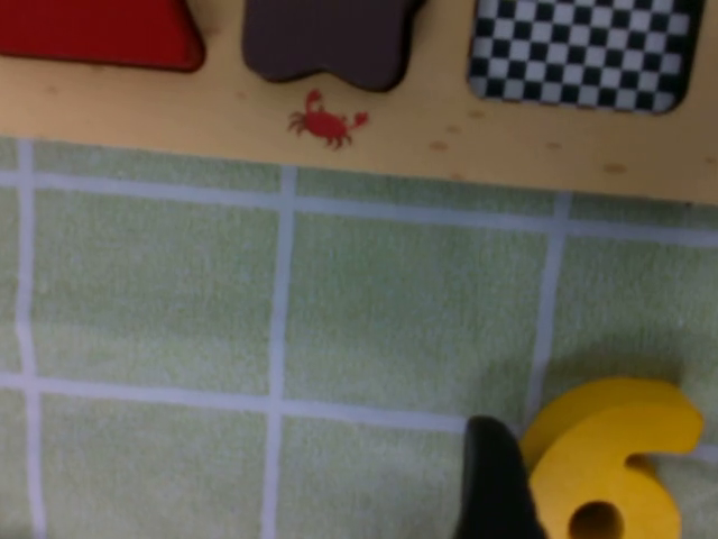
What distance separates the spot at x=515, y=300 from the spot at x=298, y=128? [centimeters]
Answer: 5.5 centimeters
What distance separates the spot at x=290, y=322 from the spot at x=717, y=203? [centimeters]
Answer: 8.4 centimeters
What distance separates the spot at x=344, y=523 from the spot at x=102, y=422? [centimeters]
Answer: 5.8 centimeters
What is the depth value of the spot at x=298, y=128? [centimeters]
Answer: 12.5 centimeters
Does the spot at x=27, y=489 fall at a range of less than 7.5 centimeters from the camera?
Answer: no
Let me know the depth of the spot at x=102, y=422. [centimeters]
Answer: 15.2 centimeters
